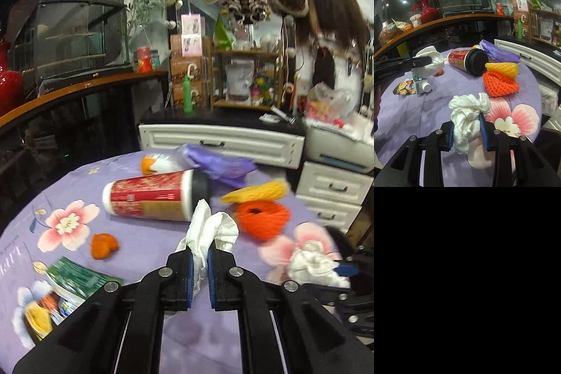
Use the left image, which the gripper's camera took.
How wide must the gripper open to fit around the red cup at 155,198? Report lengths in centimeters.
7.0 centimetres.
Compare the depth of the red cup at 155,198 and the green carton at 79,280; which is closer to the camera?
The green carton.
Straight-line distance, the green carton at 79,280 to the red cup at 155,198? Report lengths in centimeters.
15.6 centimetres.
